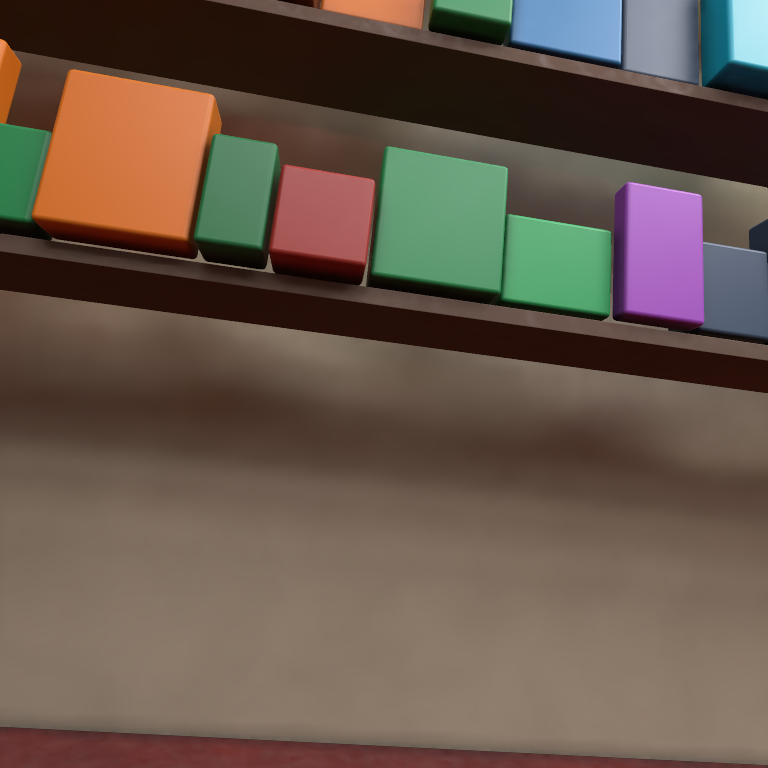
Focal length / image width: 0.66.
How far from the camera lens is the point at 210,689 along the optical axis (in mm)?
1213

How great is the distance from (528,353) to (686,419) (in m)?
0.631

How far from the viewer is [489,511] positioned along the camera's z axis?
4.501ft

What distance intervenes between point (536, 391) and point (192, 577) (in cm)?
101.9

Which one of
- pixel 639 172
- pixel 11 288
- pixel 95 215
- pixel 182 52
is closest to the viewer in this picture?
pixel 95 215

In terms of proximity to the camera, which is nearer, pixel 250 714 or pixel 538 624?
pixel 250 714

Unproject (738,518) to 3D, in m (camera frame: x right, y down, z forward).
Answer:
(1.003, 0.381, 1.459)

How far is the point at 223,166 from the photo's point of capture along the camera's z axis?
3.080 ft

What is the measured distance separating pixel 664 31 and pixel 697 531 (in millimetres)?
1282

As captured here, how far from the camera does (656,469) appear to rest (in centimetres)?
145.4

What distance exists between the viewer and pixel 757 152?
1.330 m

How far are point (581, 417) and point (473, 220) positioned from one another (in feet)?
2.320

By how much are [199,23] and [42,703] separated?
1.549m

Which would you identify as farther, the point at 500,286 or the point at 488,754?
the point at 488,754

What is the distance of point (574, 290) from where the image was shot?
106.6cm

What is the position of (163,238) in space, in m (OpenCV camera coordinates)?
(-0.392, -0.259, 0.917)

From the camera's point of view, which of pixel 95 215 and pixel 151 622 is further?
pixel 151 622

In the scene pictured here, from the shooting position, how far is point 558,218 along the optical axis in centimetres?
155.6

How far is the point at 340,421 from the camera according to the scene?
1.363 metres

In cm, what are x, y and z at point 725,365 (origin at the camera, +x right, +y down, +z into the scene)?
(75.7, -4.1, 114.3)

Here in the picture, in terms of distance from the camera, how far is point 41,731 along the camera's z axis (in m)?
1.148

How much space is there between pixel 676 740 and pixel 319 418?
1.241 meters

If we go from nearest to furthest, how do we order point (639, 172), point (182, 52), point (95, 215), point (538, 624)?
point (95, 215), point (182, 52), point (538, 624), point (639, 172)
